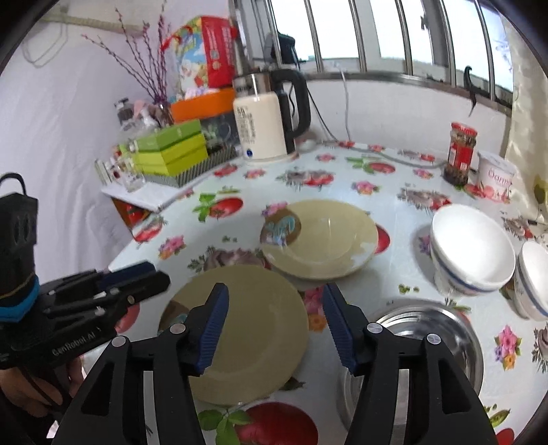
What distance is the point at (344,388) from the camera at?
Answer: 4.3 inches.
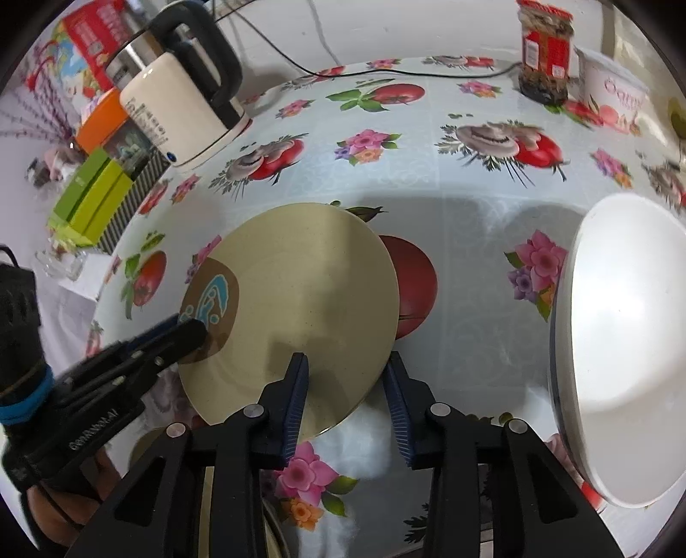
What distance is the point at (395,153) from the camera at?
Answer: 7.6 inches.
